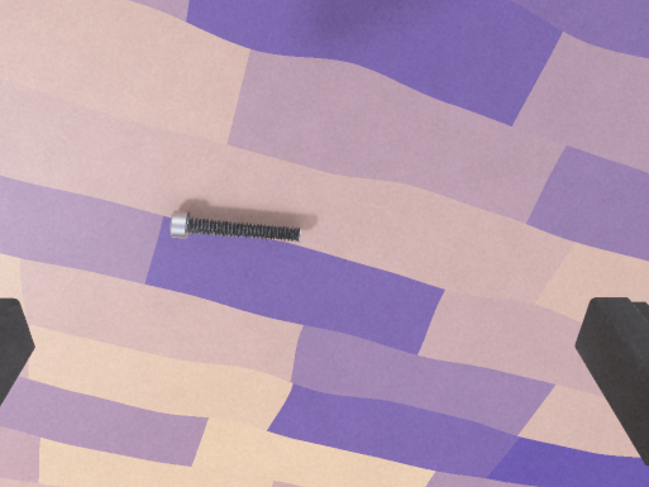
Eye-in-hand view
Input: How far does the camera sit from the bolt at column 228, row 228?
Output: 18.4 cm
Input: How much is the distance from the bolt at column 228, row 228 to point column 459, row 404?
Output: 12.9 cm
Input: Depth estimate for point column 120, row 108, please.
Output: 16.7 cm
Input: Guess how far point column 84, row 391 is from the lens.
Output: 22.9 cm
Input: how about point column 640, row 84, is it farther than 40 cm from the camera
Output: Nope
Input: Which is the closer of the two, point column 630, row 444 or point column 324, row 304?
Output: Point column 324, row 304
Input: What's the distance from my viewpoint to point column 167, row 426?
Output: 24.1 cm
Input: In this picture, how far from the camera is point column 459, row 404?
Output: 23.9 cm
